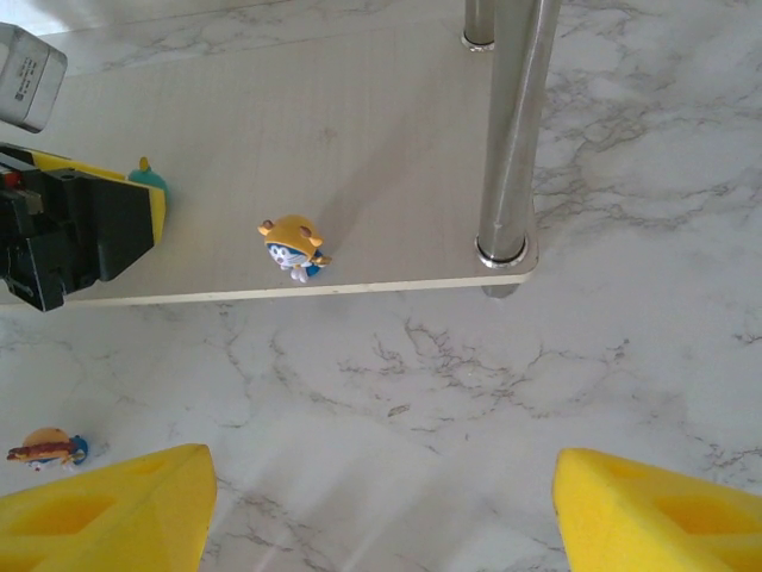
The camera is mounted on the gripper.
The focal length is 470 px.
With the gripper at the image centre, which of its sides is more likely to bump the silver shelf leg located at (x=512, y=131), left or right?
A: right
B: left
A: right
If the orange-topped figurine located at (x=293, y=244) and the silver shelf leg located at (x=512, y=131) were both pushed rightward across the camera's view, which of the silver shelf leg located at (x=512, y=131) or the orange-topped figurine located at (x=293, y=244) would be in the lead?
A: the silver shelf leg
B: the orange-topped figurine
A: the silver shelf leg
